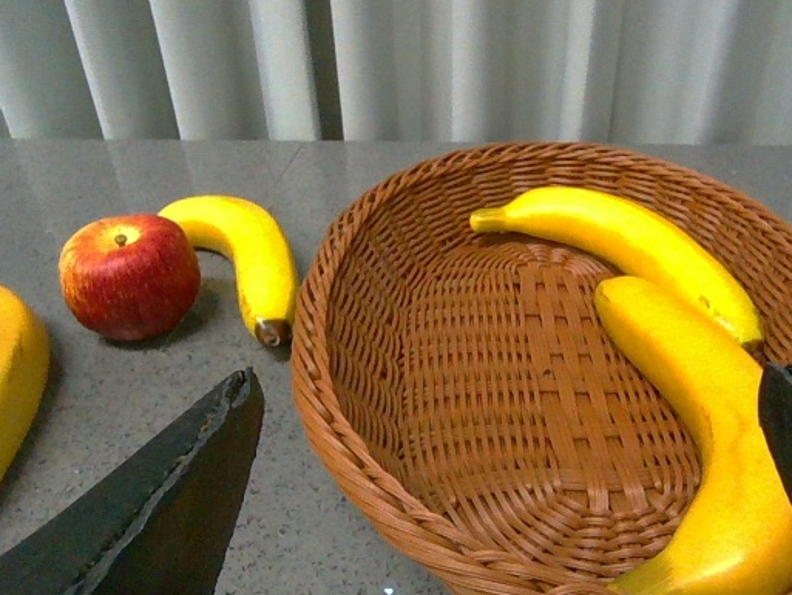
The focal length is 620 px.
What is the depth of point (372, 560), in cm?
23.8
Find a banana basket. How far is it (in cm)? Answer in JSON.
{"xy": [470, 405], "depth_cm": 29.5}
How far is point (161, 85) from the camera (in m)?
0.660
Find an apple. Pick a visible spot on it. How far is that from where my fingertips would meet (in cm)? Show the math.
Where the fingertips would meet: pixel (490, 382), depth ≈ 10.0 cm
Apple: pixel (127, 268), depth ≈ 32.7 cm
Ahead = object depth - fingertip depth = 32.7 - 10.0 = 22.7 cm
Right of the fingertips ≈ -17.7 cm
Down from the fingertips ≈ -1.0 cm
Straight-line distance = sqrt(ahead^2 + right^2 + down^2) = sqrt(22.7^2 + (-17.7)^2 + (-1.0)^2) = 28.8 cm
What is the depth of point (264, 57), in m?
0.622
